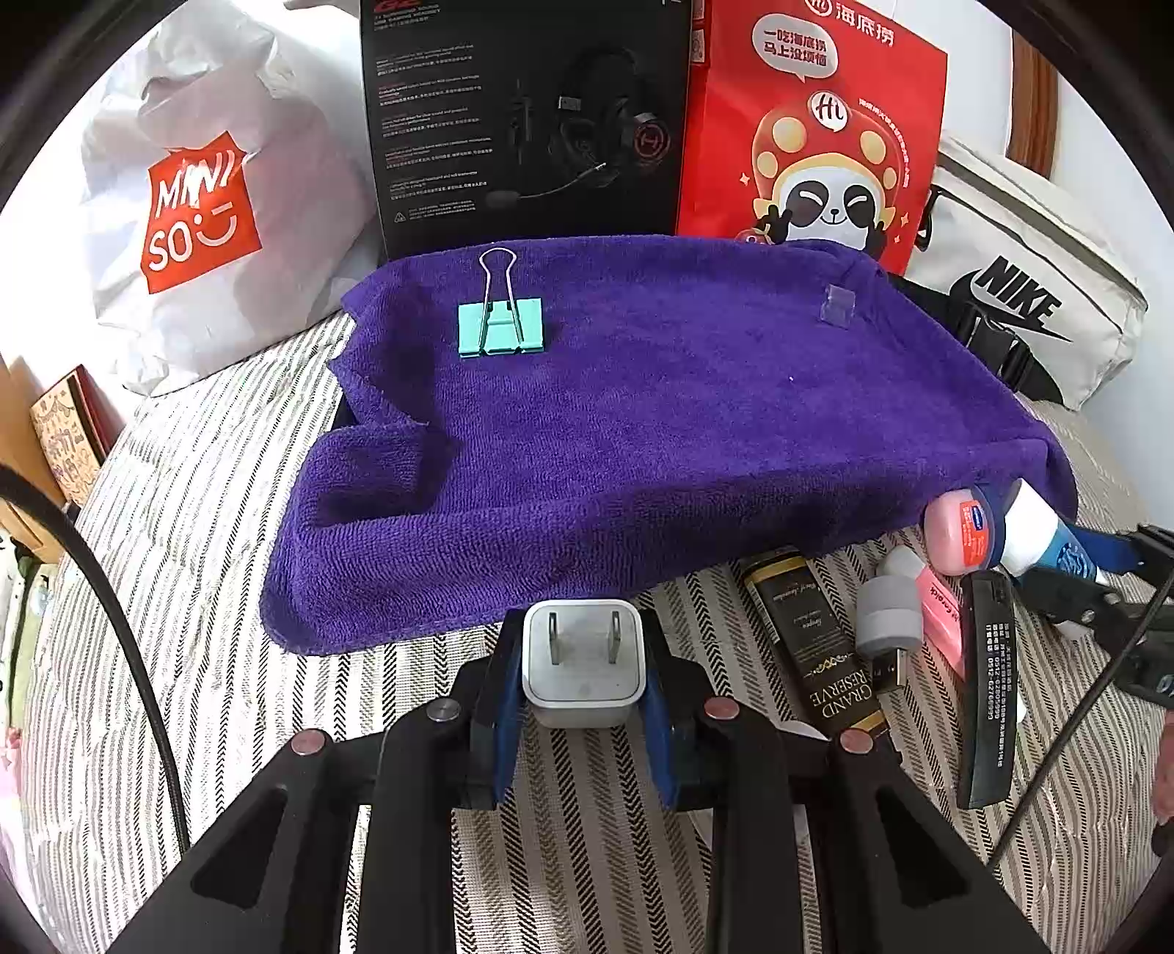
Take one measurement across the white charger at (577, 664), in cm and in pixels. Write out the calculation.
True size: about 2.7 cm
Edges: (522, 664), (646, 664)
Size in pixels = 646 - 522 = 124 px
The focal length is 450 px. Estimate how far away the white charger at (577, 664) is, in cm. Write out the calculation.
Depth = focal length * true size / size in pixels = 450 * 2.7 / 124 = 9.8 cm
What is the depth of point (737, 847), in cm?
4.4
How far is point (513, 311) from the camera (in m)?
0.199
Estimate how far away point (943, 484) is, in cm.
12.6
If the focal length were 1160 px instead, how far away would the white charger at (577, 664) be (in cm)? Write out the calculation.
Depth = focal length * true size / size in pixels = 1160 * 2.7 / 124 = 25.3 cm
